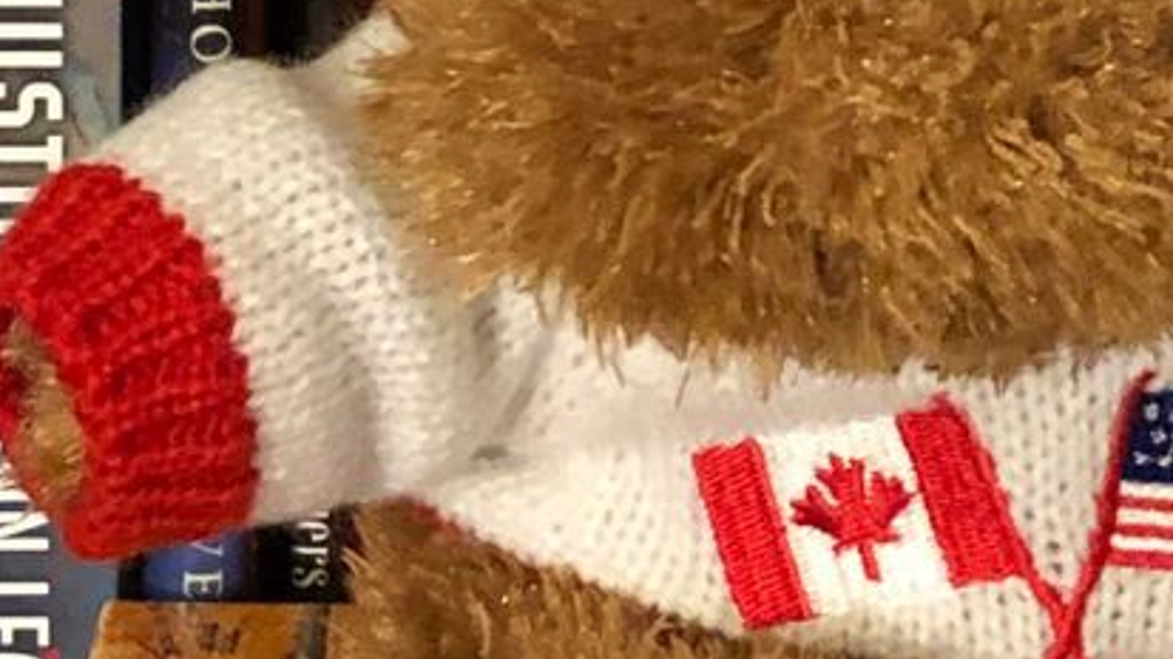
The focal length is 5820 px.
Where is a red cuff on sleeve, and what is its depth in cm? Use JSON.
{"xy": [123, 359], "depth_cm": 62.8}
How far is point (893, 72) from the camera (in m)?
0.568
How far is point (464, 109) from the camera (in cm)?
58.7
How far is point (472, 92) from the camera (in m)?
0.586
